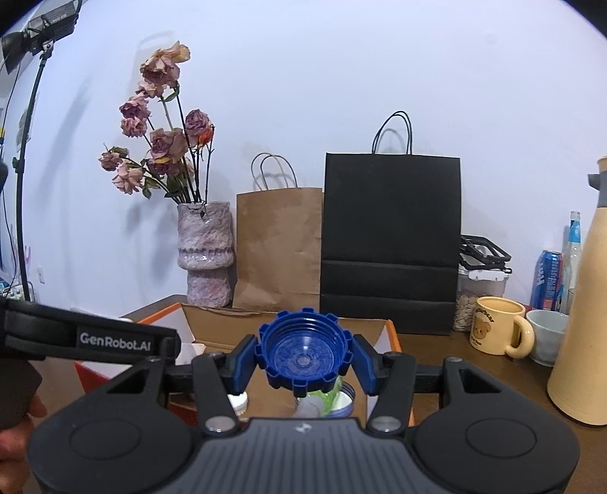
Q: When the blue ridged cap at (302, 352) is pulled away from the yellow bear mug at (502, 330), which side of the blue ridged cap at (302, 352) goes last, left or right? Return JSON.
A: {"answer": "right"}
Q: In the camera image, which way should you move to go from the blue ridged cap at (302, 352) toward the yellow bear mug at (502, 330), right or left? Return JSON.
A: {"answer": "right"}
Q: Pulled directly away from the camera, would the yellow bear mug at (502, 330) lead the way ahead of the blue ridged cap at (302, 352)? Return JSON.
A: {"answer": "yes"}
Q: Assuming identical actual sizes, which would cover fewer pixels: the yellow bear mug at (502, 330) or the blue ridged cap at (302, 352)? Return JSON.
A: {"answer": "the yellow bear mug"}
